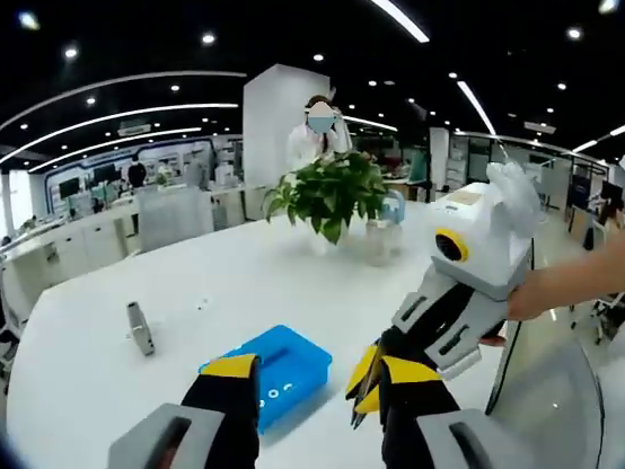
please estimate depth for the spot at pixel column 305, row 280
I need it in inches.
The camera is 25.3in from the spot at pixel column 305, row 280.

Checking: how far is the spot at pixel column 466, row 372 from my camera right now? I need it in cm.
The camera is 29.0cm from the spot at pixel column 466, row 372.

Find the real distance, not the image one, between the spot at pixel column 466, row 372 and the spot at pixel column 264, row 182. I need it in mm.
I get 3441mm.

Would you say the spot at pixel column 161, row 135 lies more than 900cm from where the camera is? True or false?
false

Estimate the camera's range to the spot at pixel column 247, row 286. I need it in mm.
Around 612mm.

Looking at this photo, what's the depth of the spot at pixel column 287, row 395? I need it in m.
Looks like 0.257m.

